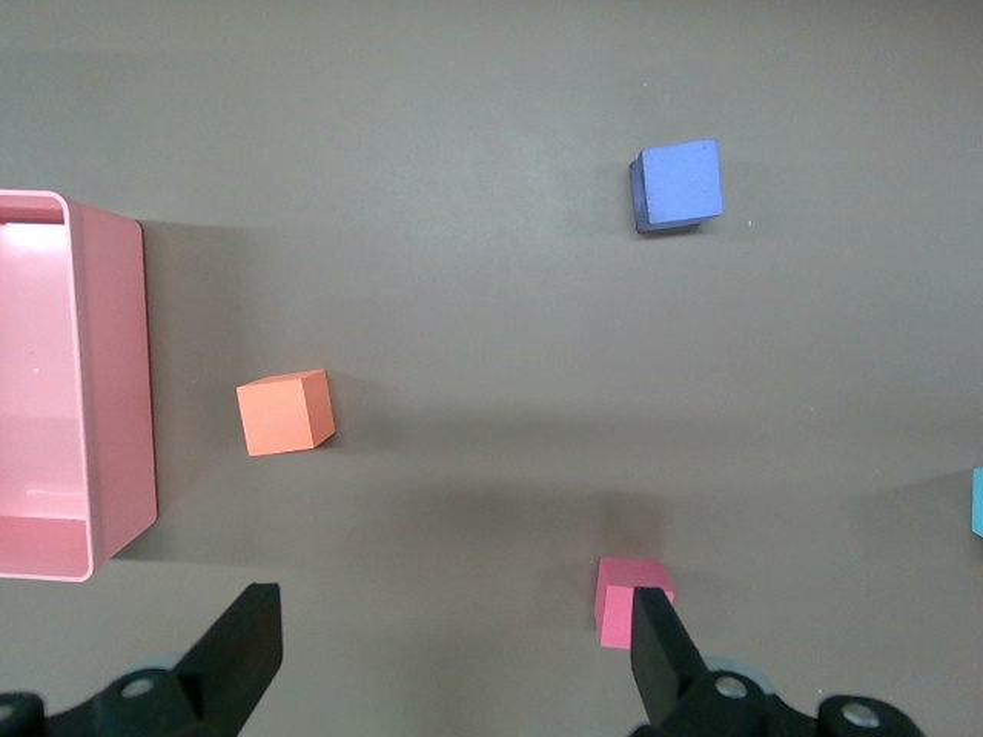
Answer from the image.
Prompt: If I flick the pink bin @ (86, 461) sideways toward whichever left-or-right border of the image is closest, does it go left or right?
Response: left

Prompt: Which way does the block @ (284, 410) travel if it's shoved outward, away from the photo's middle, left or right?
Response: left

